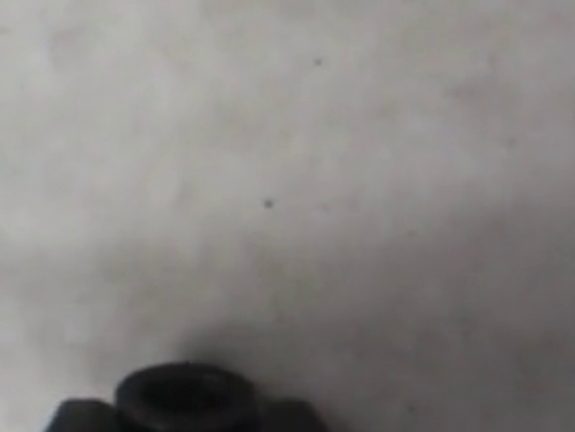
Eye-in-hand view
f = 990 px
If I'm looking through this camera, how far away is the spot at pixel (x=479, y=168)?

10.5 cm

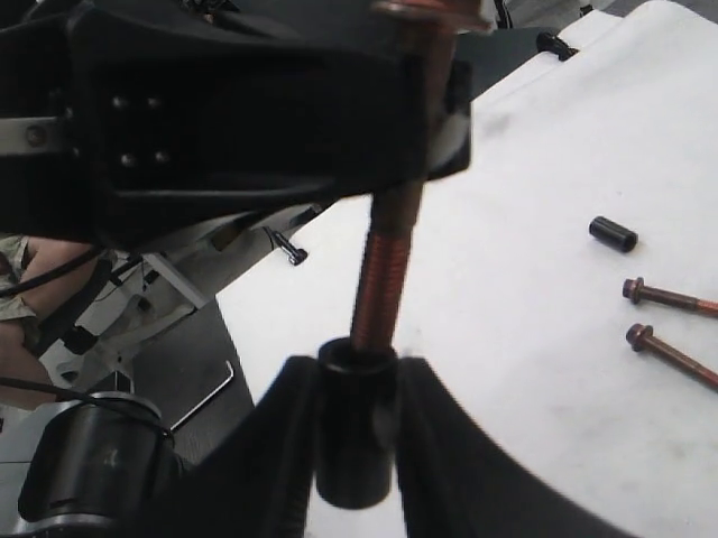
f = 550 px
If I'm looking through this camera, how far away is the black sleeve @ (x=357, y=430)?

10.6 cm

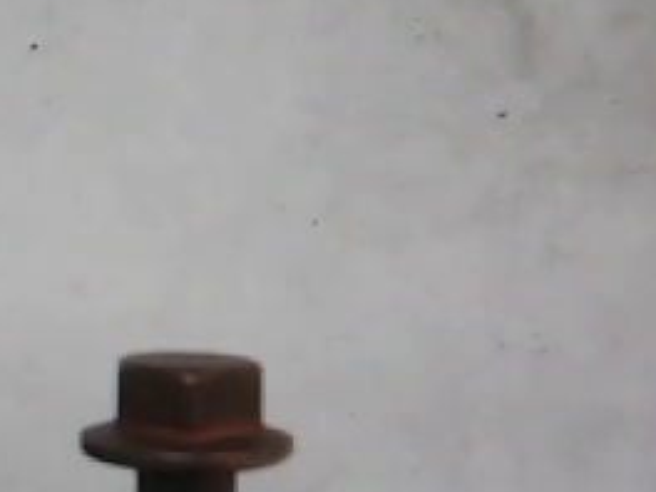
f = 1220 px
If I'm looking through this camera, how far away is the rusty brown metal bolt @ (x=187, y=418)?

10.7 cm

